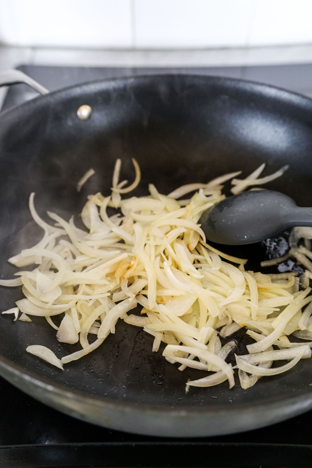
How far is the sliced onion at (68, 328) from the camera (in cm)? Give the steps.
Opposite edges: (66, 313), (66, 343)
True size ≈ 2.6 cm
Size in the image = 343 - 313 = 30 px
Focal length ≈ 750 px
Distance from the camera = focal length * true size / size in the image = 750 * 2.6 / 30 = 65.0 cm
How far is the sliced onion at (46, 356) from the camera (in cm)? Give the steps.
Opposite edges: (26, 348), (63, 367)
True size ≈ 3.4 cm
Size in the image = sqrt((63 - 26)^2 + (367 - 348)^2) = 42 px
Distance from the camera = focal length * true size / size in the image = 750 * 3.4 / 42 = 60.7 cm
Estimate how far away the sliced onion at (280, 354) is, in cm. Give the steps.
Opposite edges: (238, 367), (310, 357)
True size ≈ 6.0 cm
Size in the image = sqrt((310 - 238)^2 + (367 - 357)^2) = 73 px
Distance from the camera = focal length * true size / size in the image = 750 * 6.0 / 73 = 61.6 cm
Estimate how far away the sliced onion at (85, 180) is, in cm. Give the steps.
Opposite edges: (93, 169), (76, 189)
True size ≈ 2.8 cm
Size in the image = sqrt((93 - 76)^2 + (189 - 169)^2) = 26 px
Distance from the camera = focal length * true size / size in the image = 750 * 2.8 / 26 = 80.8 cm
